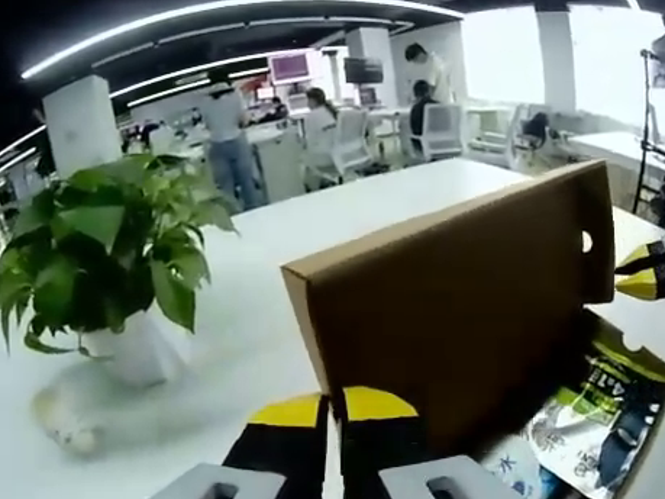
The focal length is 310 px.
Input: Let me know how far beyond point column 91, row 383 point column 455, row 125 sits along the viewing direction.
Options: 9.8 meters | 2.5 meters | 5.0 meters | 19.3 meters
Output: 2.5 meters
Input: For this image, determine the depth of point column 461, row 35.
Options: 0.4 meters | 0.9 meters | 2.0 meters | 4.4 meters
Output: 4.4 meters
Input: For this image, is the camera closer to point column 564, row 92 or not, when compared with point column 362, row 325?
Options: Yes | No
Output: No
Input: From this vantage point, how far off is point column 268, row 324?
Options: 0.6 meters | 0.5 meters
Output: 0.5 meters
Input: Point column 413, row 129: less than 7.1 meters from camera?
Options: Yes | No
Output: Yes
